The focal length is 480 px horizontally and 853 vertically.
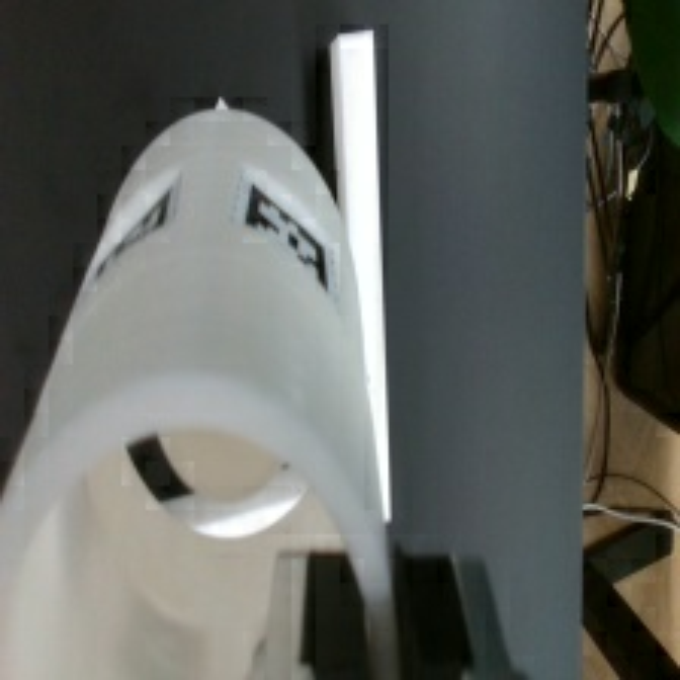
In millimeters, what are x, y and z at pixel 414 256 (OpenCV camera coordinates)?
(47, -29, 321)

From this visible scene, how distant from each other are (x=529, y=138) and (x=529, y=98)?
0.015 metres

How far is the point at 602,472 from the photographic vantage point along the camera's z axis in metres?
1.261

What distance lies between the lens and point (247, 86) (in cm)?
28.7

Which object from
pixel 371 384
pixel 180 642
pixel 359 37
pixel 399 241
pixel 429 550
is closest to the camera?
pixel 180 642

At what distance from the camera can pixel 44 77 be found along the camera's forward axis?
0.872ft

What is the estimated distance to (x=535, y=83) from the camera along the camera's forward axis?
12.76 inches

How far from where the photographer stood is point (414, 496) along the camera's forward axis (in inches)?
13.44

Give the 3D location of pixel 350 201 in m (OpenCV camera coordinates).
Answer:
(0.003, -0.043, 0.277)

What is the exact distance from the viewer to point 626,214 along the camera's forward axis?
1175 mm

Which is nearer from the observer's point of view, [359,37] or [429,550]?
[359,37]

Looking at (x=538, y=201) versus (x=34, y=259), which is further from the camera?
(x=538, y=201)

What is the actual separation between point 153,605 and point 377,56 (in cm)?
23.2

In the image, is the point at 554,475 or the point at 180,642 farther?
the point at 554,475

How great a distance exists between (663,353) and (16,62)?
1258 mm

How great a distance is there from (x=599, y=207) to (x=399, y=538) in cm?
104.3

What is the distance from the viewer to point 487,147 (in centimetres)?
32.2

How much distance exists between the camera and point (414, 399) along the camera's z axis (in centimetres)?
33.3

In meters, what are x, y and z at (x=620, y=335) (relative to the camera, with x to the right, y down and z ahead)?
(0.702, 0.001, 1.226)

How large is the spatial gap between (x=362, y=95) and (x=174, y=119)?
11.1cm

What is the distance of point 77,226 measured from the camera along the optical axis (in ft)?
0.912

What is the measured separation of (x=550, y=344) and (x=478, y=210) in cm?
8.2

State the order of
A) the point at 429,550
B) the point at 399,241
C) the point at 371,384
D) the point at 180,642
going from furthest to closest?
1. the point at 429,550
2. the point at 399,241
3. the point at 371,384
4. the point at 180,642
